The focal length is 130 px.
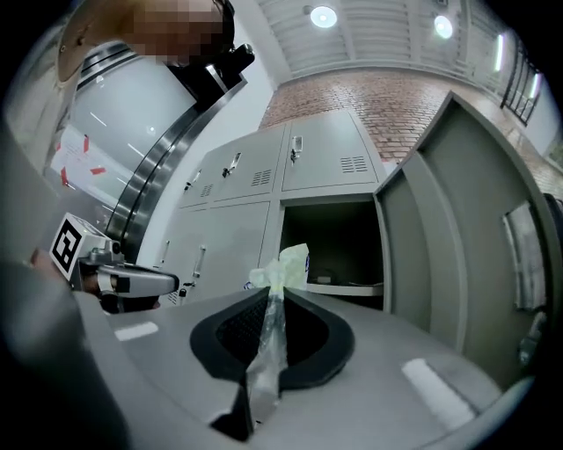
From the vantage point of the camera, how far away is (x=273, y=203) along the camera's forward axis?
371 millimetres

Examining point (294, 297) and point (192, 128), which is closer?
point (294, 297)

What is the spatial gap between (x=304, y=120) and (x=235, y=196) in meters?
0.457

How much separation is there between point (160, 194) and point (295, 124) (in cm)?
74.1

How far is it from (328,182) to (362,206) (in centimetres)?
11.4

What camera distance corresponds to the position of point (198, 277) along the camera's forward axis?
1.180ft

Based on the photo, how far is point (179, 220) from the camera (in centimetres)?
53.5

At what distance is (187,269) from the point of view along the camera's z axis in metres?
0.390

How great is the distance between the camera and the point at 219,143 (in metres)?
0.909

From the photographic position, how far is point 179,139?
0.653 meters

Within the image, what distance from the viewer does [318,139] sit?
419mm

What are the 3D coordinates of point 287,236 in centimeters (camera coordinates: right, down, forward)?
(1.6, 4.0, 38.9)

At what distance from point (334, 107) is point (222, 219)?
5.570 ft

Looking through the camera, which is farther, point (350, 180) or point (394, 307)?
point (350, 180)

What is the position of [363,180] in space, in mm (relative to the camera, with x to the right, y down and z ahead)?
(209, -109, 299)

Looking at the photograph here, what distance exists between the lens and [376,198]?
26.5 centimetres

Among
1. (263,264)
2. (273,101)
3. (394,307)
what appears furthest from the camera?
(273,101)

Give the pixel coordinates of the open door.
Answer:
[457, 229]
